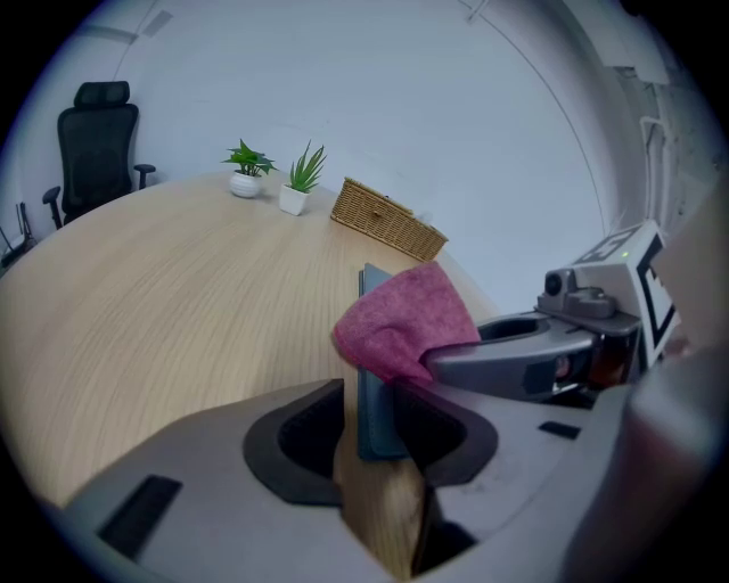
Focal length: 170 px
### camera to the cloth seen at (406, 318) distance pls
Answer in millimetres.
106

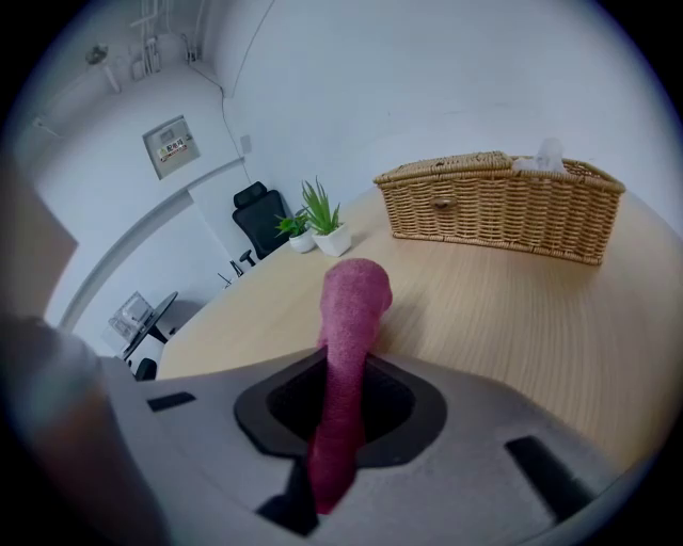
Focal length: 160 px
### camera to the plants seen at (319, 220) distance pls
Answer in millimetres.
256

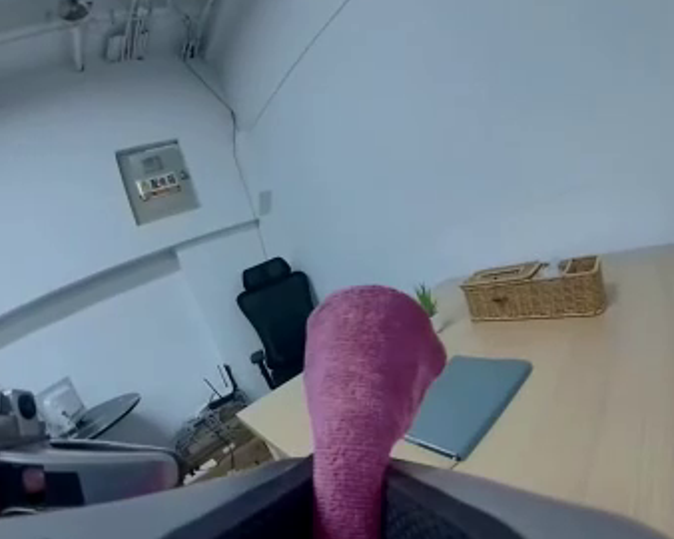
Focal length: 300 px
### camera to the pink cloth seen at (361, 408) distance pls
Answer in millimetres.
87

